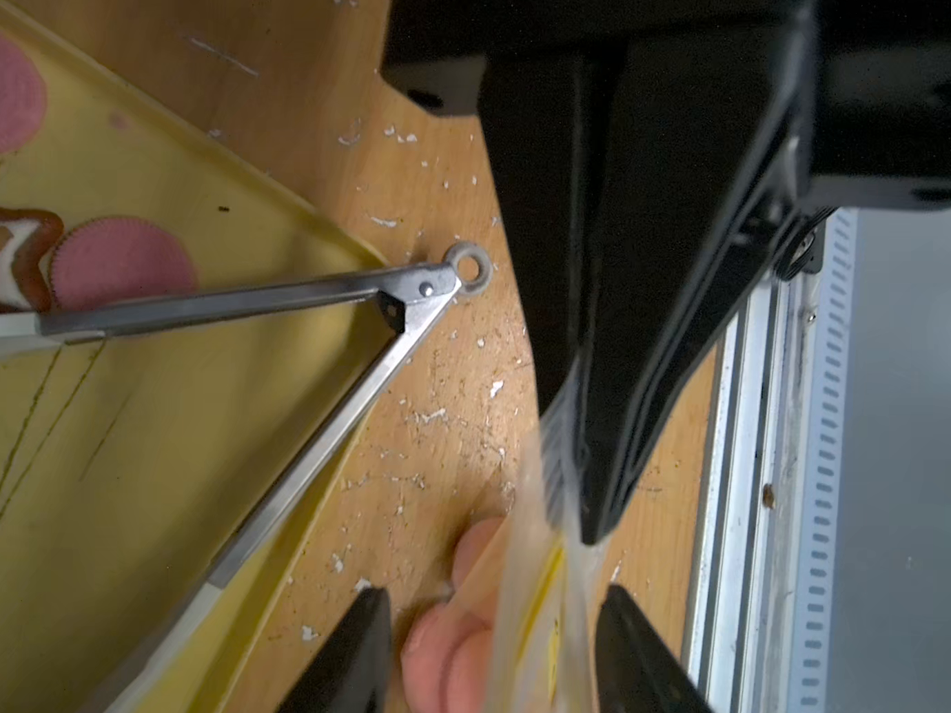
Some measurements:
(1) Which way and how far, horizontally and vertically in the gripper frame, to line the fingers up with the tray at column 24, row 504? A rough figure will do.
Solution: left 16 centimetres and down 3 centimetres
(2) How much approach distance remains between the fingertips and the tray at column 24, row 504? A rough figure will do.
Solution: approximately 6 centimetres
